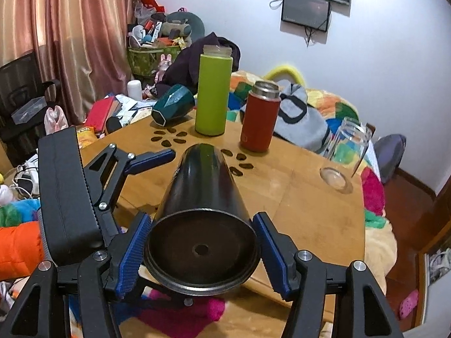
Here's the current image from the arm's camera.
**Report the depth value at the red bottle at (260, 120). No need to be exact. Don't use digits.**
Thirty-three centimetres.

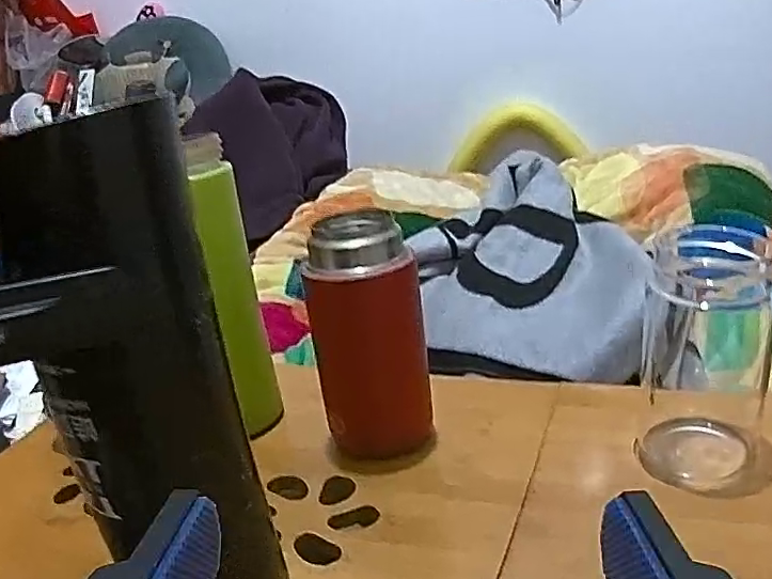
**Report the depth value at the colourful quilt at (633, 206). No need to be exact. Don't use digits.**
Ninety-one centimetres.

